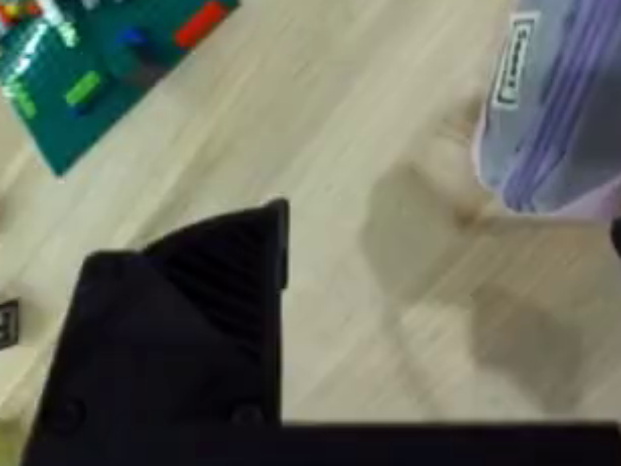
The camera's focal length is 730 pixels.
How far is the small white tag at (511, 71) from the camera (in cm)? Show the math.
Real span ≈ 4.0 cm
Edge pixels: (503, 108), (526, 12)
Span in the image = √((526 − 503)² + (108 − 12)²) = 99 px
Depth = focal length × real span ÷ span in the image = 730 × 4.0 ÷ 99 = 29.5 cm
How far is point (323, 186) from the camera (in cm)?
39.1
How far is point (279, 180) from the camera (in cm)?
40.1
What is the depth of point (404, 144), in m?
0.374
